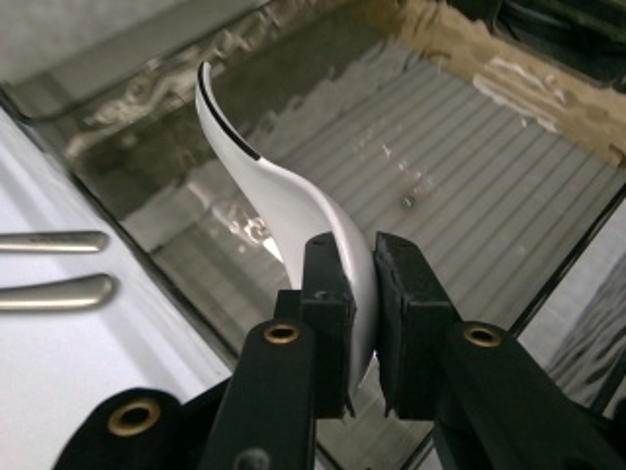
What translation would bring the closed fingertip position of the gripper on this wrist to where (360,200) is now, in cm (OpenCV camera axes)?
(1.8, -2.6, 12.8)

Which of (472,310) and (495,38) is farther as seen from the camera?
(495,38)

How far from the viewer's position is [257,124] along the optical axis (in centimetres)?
26.7

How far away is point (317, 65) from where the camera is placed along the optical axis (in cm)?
29.5

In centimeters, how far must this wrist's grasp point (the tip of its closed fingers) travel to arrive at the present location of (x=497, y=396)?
6.0

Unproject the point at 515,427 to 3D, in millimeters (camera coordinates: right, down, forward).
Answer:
(24, 23, 51)

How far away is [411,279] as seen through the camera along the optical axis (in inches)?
3.19

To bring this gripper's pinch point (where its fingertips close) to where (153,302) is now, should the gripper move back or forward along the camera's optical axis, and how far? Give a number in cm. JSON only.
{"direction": "forward", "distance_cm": 9.7}

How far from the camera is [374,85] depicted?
29.0 cm

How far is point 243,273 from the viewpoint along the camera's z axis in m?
0.217

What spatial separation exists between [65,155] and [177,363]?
10.4 centimetres

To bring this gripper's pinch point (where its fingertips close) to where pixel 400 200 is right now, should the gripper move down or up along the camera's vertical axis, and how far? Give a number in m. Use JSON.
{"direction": "up", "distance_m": 0.026}

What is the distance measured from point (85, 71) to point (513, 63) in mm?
292

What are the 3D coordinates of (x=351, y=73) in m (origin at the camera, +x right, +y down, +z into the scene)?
(0.026, -0.112, 0.293)

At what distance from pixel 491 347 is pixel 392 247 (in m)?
0.032

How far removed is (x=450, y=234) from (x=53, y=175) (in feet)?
0.763

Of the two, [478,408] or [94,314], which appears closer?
[478,408]

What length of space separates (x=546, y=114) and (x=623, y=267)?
0.111 meters

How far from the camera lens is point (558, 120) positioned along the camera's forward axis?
0.270 m

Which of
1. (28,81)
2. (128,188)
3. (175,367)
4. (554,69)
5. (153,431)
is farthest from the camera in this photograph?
(28,81)

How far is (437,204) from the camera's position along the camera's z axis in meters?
0.240

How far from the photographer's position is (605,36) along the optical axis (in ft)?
0.775

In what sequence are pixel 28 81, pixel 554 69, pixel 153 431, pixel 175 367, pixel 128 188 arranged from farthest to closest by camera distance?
pixel 28 81 > pixel 554 69 > pixel 128 188 > pixel 175 367 > pixel 153 431

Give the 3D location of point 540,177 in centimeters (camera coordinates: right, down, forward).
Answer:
(13.5, -3.4, 25.0)

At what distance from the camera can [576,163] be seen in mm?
257

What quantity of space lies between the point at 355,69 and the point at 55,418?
0.265 meters

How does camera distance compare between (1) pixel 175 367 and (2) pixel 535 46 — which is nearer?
(1) pixel 175 367
